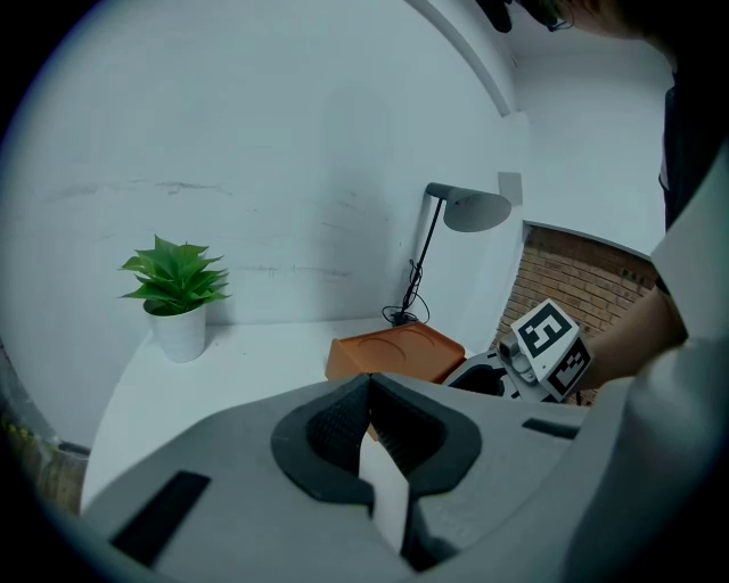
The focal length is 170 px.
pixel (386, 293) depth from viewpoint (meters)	0.582
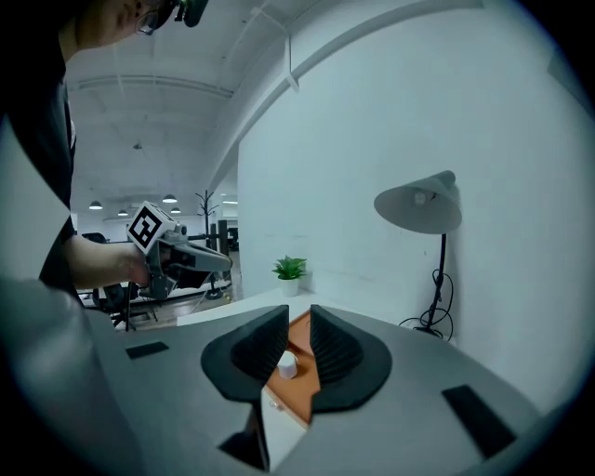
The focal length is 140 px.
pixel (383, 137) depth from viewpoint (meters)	0.393
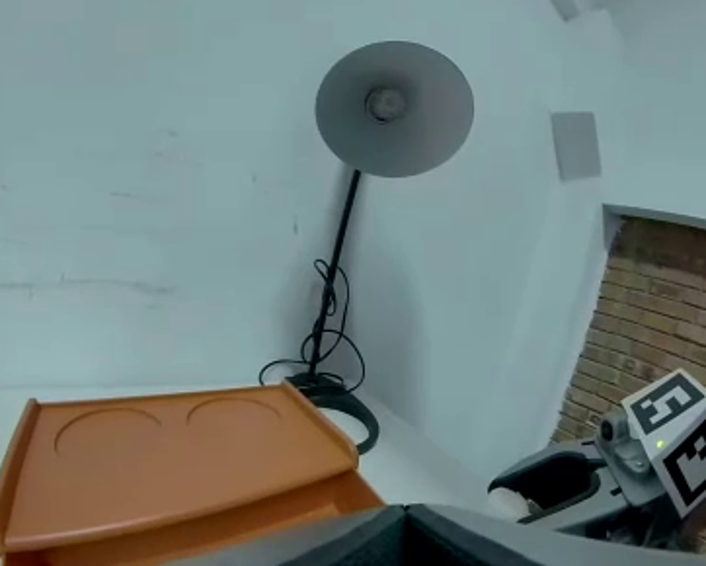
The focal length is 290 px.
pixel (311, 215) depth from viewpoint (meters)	0.497
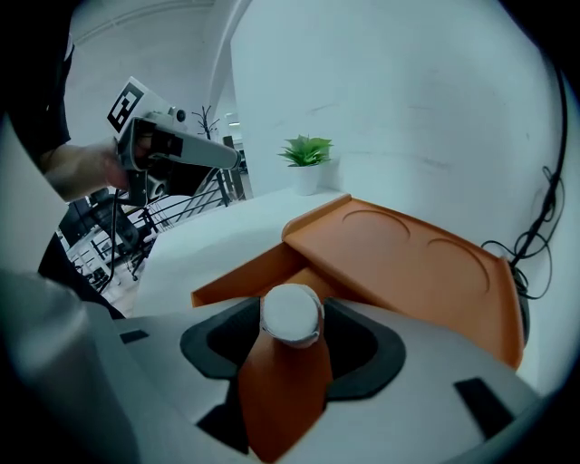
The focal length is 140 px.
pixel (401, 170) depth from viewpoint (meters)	0.268
